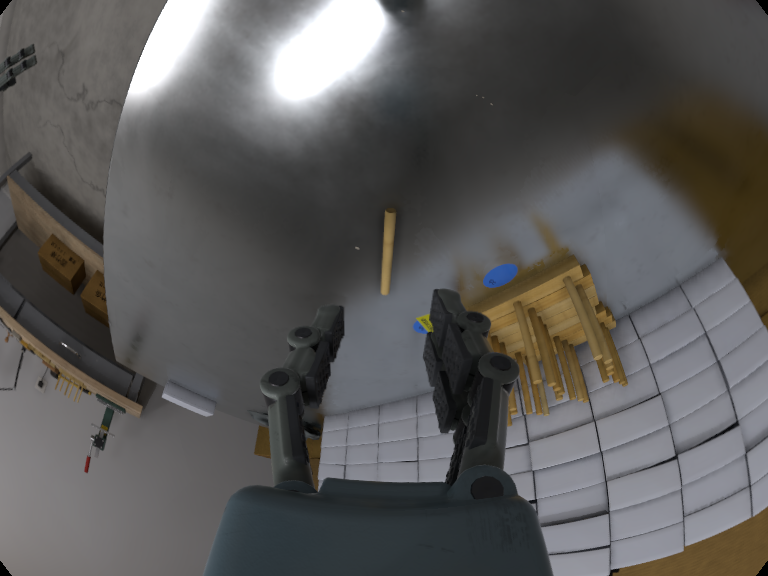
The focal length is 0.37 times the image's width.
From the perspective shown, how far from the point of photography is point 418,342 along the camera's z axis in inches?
14.85

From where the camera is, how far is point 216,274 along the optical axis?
0.938ft

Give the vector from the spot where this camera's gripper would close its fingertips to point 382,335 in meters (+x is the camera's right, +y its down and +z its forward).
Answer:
(-0.003, 0.040, 0.222)

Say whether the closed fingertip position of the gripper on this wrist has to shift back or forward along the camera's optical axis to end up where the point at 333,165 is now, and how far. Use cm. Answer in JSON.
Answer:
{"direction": "forward", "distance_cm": 4.7}

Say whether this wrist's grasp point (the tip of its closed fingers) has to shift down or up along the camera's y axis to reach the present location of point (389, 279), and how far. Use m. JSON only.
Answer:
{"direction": "up", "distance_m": 0.030}

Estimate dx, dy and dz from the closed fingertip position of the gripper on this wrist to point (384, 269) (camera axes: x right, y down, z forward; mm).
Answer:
(-1, -39, 117)

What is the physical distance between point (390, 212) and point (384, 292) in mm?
95

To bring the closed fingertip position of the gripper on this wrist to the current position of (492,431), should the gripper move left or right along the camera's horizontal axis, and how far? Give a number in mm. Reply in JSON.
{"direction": "right", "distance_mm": 27}

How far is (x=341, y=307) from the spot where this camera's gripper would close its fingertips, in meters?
0.026

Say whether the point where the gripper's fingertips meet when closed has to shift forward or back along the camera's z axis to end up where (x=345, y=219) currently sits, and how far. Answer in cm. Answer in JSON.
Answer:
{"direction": "forward", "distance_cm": 8.5}

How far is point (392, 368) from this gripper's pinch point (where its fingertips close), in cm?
31.9

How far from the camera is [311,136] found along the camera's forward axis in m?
0.173

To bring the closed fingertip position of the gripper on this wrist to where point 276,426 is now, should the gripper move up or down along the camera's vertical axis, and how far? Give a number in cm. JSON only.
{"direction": "down", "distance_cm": 2.2}

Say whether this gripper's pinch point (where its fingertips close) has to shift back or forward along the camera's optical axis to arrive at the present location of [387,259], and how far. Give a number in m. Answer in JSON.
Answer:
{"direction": "forward", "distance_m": 0.106}

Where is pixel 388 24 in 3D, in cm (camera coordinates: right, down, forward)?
(0.3, -15.3, 11.5)

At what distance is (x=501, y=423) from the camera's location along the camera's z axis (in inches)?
2.74

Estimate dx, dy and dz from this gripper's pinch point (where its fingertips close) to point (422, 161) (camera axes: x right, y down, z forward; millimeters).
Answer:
(26, -112, 43)

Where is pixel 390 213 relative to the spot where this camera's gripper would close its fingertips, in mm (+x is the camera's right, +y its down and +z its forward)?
(4, -80, 69)
